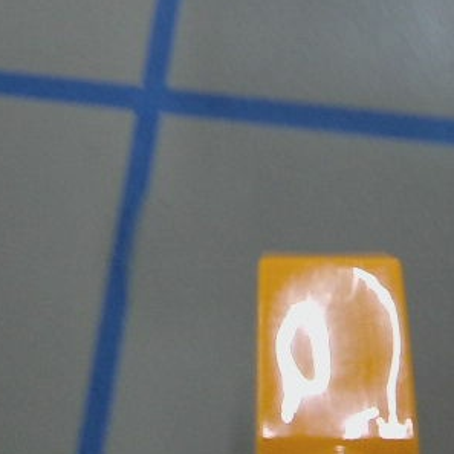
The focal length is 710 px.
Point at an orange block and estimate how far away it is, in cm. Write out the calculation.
Position in the image: (338, 418)
Opposite edges: (257, 376), (411, 376)
Apparent size = 411 - 257 = 154 px
Real size: about 2.9 cm
Distance from the camera = focal length * real size / apparent size = 710 * 2.9 / 154 = 13.4 cm
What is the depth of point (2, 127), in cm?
27.8
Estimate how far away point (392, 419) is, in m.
0.130
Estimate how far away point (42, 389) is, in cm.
25.4
